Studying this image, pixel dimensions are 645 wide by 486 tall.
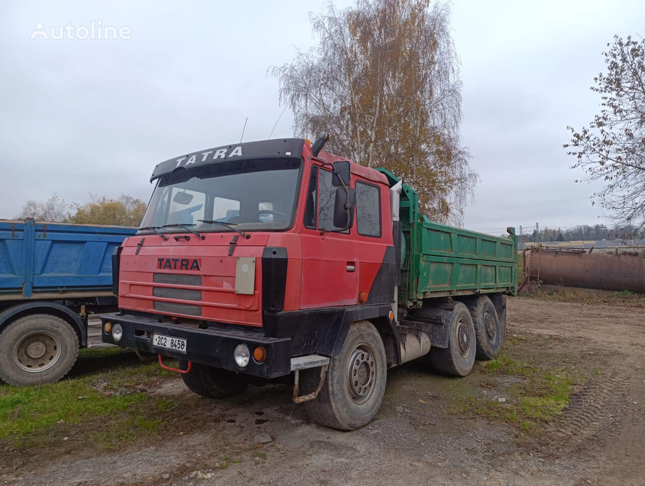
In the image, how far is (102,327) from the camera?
14.4 feet

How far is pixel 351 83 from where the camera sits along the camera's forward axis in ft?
55.8

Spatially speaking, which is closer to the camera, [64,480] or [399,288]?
[64,480]

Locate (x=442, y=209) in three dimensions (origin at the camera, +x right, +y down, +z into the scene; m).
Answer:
(4.73, -1.31, 17.05)

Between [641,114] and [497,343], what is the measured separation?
1137 centimetres

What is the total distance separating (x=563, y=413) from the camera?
4.80m

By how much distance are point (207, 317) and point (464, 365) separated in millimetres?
4222

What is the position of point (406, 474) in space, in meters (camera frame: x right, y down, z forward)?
(0.65, 1.78, 3.33)

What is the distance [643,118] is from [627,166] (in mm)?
1551

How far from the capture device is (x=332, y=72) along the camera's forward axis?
17.2m

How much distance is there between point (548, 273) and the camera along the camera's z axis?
19.2 metres

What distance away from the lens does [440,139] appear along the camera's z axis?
16766 millimetres

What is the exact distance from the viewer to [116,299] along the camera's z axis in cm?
650

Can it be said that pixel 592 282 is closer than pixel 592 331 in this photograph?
No

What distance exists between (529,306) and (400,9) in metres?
12.7

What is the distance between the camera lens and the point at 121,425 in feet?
13.6

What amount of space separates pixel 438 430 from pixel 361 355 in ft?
3.49

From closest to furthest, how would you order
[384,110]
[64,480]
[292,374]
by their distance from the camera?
[64,480] → [292,374] → [384,110]

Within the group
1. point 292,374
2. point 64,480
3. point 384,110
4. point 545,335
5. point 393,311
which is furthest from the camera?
point 384,110

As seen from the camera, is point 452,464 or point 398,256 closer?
point 452,464

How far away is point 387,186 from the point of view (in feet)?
15.9

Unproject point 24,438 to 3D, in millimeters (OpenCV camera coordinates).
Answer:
(-2616, 1719, 3791)

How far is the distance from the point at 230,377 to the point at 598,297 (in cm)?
1786
